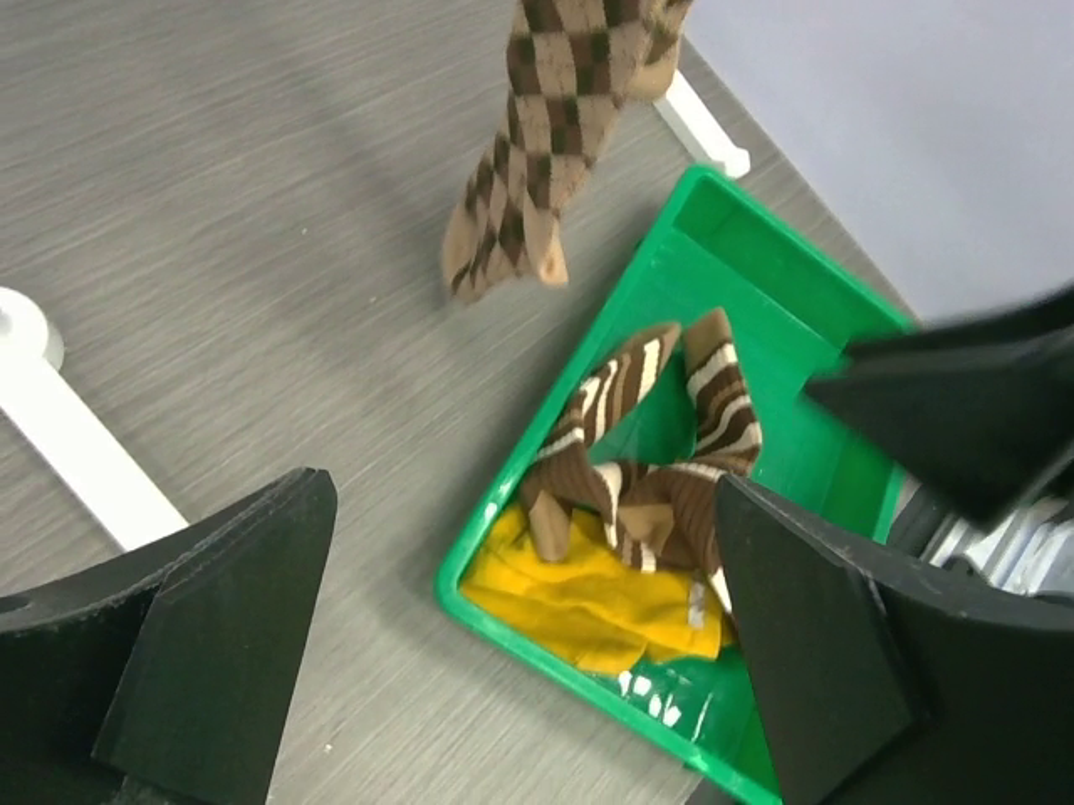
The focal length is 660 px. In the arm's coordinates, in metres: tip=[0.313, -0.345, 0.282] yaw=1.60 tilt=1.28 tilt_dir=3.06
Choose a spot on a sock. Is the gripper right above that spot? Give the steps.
Sock: pixel (576, 51)
Spot straight below the gripper: (382, 599)
Gap right in the picture ≈ 0.035 m
Gap up in the picture ≈ 0.193 m
Picture right, in the arm's axes = (cos(yaw), sin(yaw)) = (cos(1.60), sin(1.60)) = (-0.029, 1.000)
Picture up, in the arm's axes = (-sin(yaw), cos(yaw)) = (-1.000, -0.029)
Move = gap right * picture right + gap up * picture up = 0.035 * (-0.029, 1.000) + 0.193 * (-1.000, -0.029) = (-0.194, 0.029) m
New position = tip + move = (0.313, -0.345) + (-0.194, 0.029) = (0.119, -0.316) m
Distance to move = sqrt((-0.194)^2 + 0.029^2) = 0.196 m
Lined up (within 0.02 m)? 0.196 >= 0.02, so no
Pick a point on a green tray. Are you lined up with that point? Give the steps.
Green tray: pixel (714, 250)
Spot straight below the gripper: (382, 599)
Gap right in the picture ≈ 0.240 m
Gap up in the picture ≈ 0.277 m
Picture right, in the arm's axes = (cos(yaw), sin(yaw)) = (cos(1.60), sin(1.60)) = (-0.029, 1.000)
Picture up, in the arm's axes = (-sin(yaw), cos(yaw)) = (-1.000, -0.029)
Move = gap right * picture right + gap up * picture up = 0.240 * (-0.029, 1.000) + 0.277 * (-1.000, -0.029) = (-0.284, 0.232) m
New position = tip + move = (0.313, -0.345) + (-0.284, 0.232) = (0.029, -0.113) m
Distance to move = sqrt((-0.284)^2 + 0.232^2) = 0.367 m
Lined up (within 0.02 m)? 0.367 >= 0.02, so no
